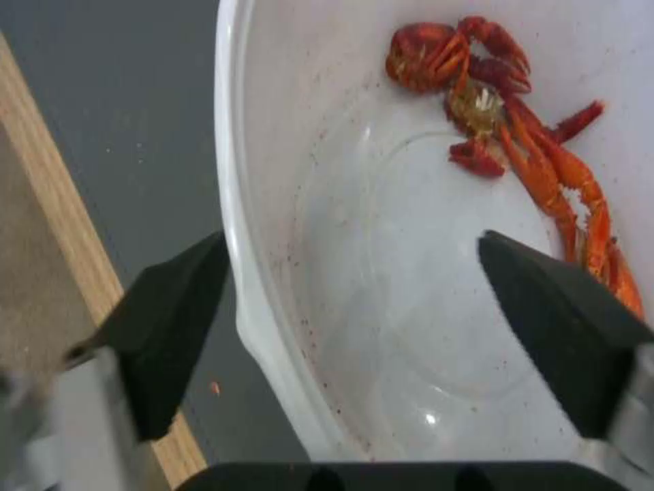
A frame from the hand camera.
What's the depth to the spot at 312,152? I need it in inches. about 6.6 inches
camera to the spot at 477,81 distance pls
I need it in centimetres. about 18.5 centimetres
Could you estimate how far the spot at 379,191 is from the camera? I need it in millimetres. about 178 millimetres
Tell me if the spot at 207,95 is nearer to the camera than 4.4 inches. no
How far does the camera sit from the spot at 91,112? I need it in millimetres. about 162 millimetres
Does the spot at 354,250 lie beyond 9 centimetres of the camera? yes
